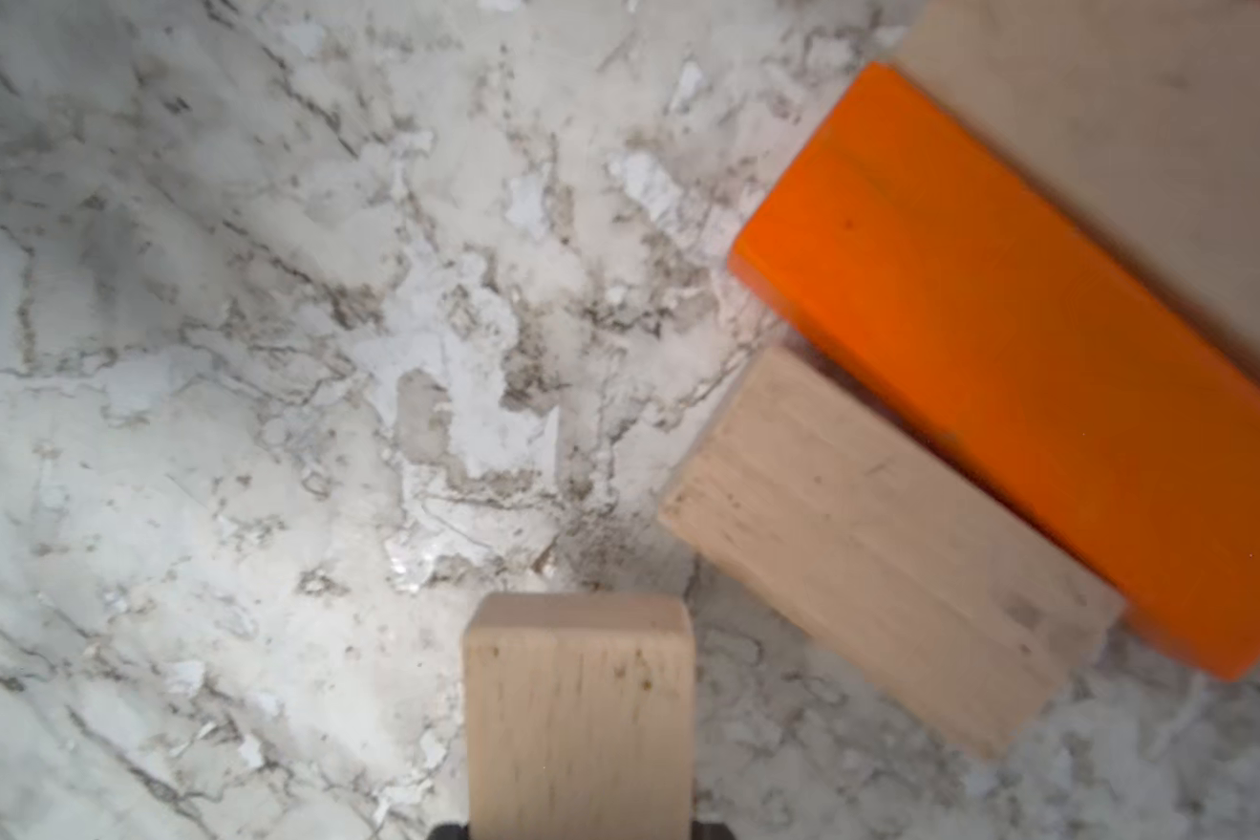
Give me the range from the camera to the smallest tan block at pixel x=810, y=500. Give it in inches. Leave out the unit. 3.6
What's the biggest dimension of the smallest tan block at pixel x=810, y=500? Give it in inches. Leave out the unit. 2.3
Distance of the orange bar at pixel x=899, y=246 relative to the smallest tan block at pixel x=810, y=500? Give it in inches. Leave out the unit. 1.3
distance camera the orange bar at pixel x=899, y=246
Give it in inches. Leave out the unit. 3.4
